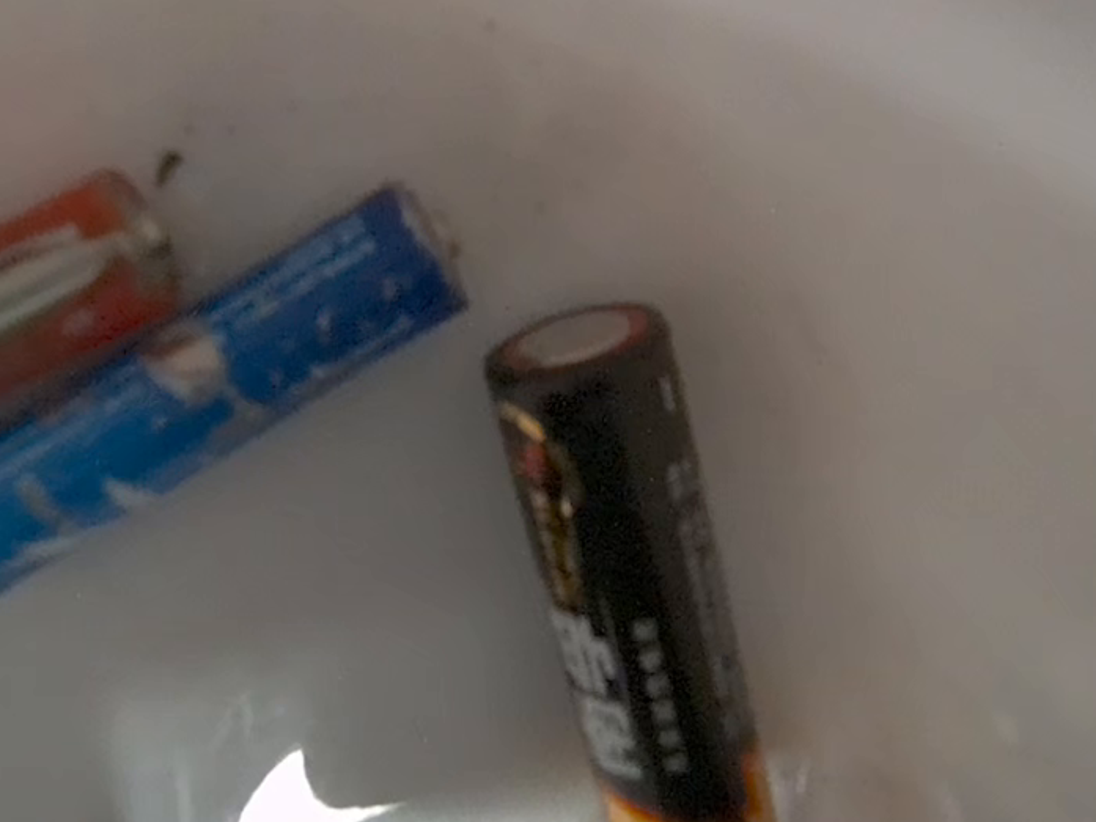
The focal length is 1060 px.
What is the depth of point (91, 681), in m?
0.09
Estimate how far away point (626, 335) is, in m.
0.08
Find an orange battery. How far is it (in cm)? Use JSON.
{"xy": [54, 285], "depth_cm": 7.6}
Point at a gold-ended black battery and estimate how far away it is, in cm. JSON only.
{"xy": [588, 390], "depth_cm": 7.7}
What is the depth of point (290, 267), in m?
0.08
